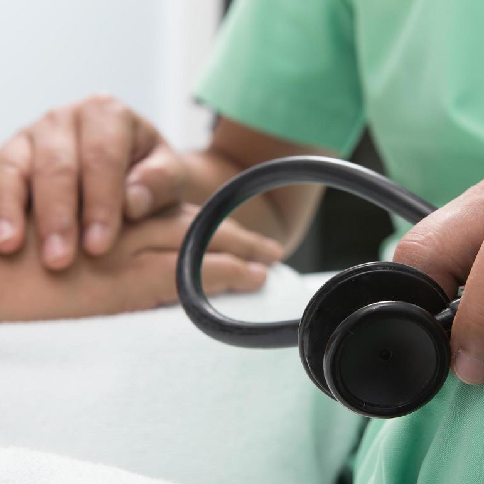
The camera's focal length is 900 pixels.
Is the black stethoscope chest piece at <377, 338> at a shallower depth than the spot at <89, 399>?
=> yep
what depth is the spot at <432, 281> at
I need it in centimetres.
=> 31.1 centimetres
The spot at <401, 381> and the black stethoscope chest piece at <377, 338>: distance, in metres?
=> 0.018 metres
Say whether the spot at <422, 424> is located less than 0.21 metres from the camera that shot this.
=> nope
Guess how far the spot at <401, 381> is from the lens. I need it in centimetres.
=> 30.5 centimetres
